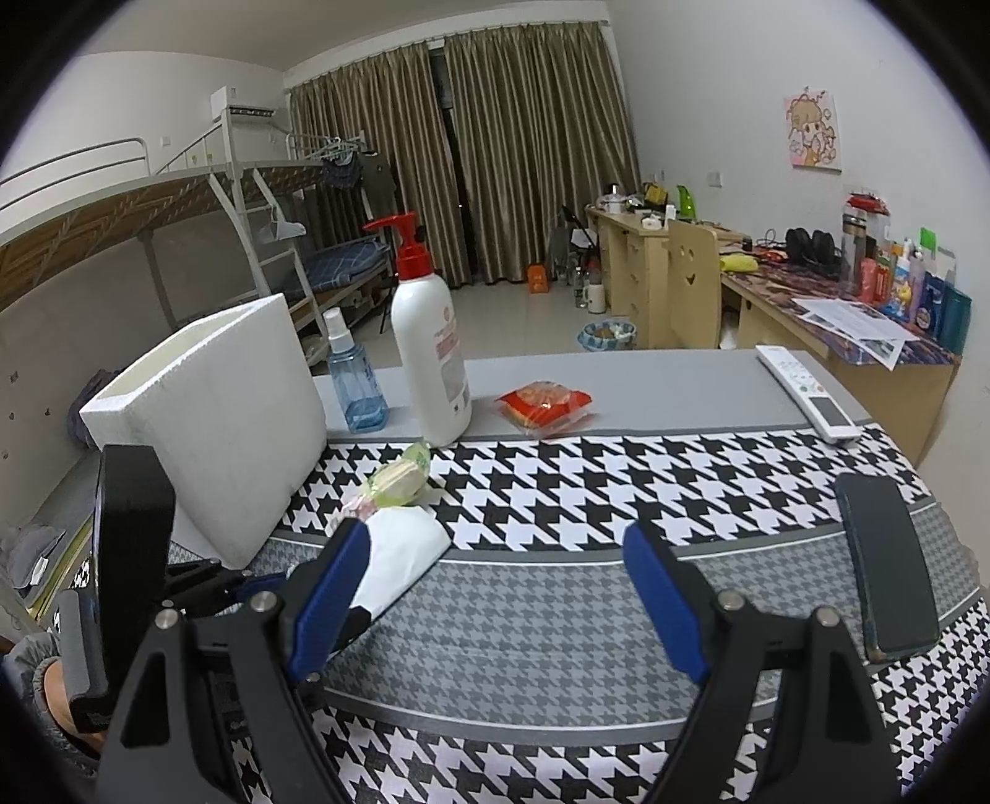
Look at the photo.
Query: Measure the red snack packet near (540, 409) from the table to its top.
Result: Approximately 0.028 m.
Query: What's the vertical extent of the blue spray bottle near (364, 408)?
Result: Approximately 0.118 m.
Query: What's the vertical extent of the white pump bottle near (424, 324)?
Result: Approximately 0.170 m.
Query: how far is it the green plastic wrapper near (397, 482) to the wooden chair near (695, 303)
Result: Approximately 1.013 m.
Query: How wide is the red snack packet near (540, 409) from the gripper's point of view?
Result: Approximately 0.070 m.
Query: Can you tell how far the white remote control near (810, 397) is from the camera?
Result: Approximately 0.287 m.
